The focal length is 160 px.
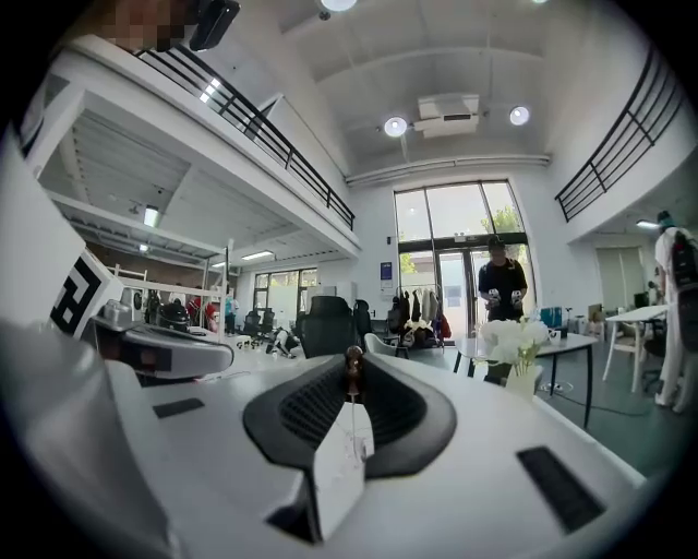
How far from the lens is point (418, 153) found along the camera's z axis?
3932 millimetres

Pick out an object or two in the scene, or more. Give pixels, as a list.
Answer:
- thin dark brown stub (353, 370)

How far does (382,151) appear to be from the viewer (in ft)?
14.394

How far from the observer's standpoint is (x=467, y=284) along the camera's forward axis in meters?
3.552

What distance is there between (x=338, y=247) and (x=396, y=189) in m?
2.743

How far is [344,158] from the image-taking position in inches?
166.38

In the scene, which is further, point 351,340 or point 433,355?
point 433,355

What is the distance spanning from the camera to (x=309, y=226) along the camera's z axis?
2.622m

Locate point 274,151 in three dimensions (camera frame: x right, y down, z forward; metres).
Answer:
(-1.273, -2.015, 2.125)

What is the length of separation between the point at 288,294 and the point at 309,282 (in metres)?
0.951

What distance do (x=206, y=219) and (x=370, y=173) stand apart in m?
4.210

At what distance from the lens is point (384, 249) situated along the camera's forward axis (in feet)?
13.962

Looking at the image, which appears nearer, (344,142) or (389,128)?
(389,128)

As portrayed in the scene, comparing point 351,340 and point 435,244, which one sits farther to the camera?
point 435,244

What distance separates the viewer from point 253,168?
1541mm

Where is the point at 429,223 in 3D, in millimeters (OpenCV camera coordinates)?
(2039, -1436, 4110)

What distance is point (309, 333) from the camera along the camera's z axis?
3.511 ft

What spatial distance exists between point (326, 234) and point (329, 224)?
0.243m
